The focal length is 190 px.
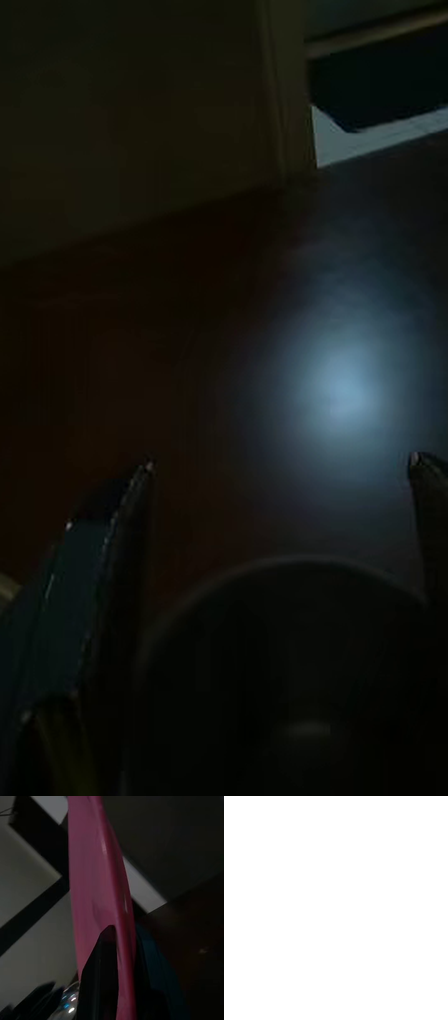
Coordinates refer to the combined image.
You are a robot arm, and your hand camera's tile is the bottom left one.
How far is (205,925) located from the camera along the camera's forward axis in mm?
389

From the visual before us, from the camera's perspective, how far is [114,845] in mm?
79

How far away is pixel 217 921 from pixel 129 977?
1.168 feet

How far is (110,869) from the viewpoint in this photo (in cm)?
7.6

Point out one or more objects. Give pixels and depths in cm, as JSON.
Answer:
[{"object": "round pink plastic plate", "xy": [98, 913], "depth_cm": 13.7}]

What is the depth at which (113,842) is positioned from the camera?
8.0cm

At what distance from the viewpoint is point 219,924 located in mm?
362

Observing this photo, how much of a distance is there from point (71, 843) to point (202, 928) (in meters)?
0.314

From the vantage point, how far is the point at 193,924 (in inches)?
16.78

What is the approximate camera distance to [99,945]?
0.076m

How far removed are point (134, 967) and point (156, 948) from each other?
0.013 m

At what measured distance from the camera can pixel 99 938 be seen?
3.13 inches

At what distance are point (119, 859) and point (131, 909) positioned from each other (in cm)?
2.3

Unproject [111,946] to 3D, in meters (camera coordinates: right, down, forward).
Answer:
(0.000, 0.015, 0.076)

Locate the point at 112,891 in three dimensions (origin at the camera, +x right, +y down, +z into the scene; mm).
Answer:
(0, -7, 79)
